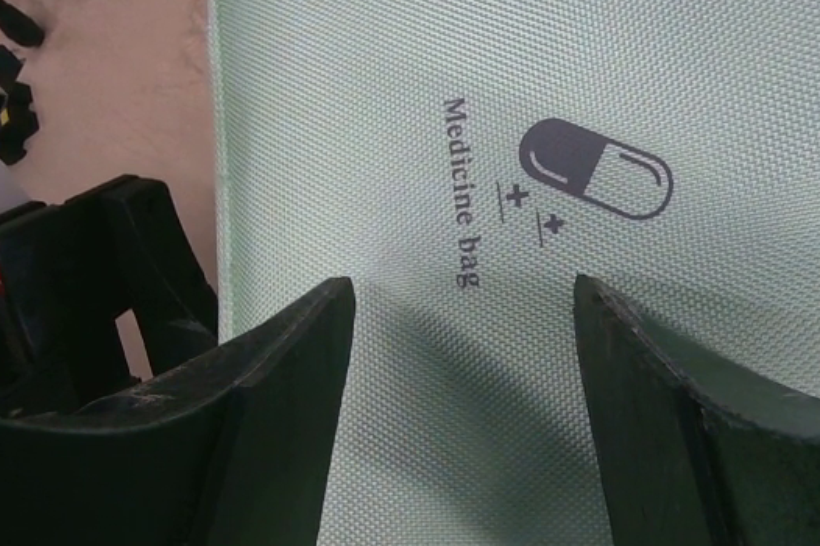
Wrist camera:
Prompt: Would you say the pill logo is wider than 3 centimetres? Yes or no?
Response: no

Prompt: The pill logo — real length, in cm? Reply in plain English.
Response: From one end to the other, the pill logo is roughly 3.9 centimetres.

